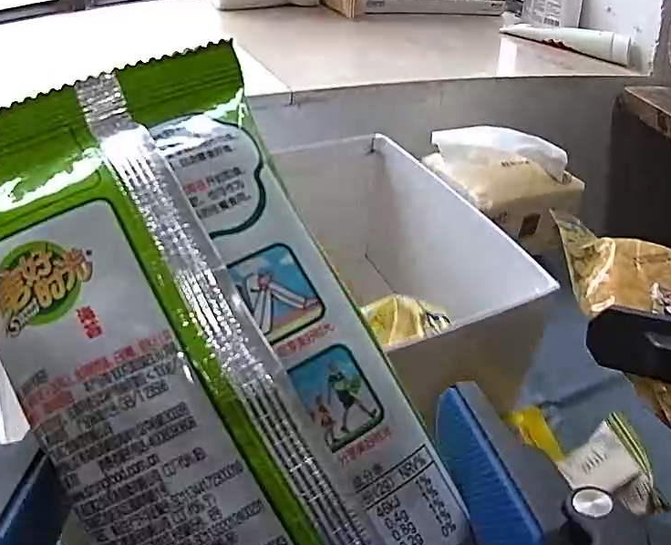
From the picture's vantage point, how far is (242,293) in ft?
0.327

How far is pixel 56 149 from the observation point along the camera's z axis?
0.329ft

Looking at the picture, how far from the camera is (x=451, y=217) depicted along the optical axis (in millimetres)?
375

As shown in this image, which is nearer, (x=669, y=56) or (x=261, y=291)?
(x=261, y=291)

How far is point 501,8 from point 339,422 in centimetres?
95.8

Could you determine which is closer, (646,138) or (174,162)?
(174,162)

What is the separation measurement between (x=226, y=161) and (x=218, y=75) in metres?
0.027

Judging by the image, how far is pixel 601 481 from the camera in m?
0.271

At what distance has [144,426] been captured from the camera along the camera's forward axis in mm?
84

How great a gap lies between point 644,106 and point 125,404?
73.6 centimetres

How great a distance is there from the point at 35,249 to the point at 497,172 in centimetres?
44.5

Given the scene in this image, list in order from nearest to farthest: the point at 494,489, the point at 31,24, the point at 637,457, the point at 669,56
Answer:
the point at 494,489 < the point at 637,457 < the point at 669,56 < the point at 31,24

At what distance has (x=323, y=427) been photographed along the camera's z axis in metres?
0.096

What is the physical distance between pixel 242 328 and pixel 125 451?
3.0 centimetres

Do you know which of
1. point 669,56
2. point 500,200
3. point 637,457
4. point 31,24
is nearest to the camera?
point 637,457

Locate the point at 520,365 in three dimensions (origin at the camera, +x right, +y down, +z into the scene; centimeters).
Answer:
(11.2, 5.6, 32.4)

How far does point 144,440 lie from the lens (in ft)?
0.274

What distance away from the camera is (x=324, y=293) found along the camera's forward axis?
0.107 meters

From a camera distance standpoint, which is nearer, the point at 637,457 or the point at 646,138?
the point at 637,457

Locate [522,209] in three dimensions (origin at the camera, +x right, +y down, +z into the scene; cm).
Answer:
(16.6, -5.4, 47.3)

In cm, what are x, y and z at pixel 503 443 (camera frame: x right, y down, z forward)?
(3.0, 3.0, 9.2)

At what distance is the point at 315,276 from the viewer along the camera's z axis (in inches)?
4.23

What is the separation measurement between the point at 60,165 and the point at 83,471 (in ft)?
0.191
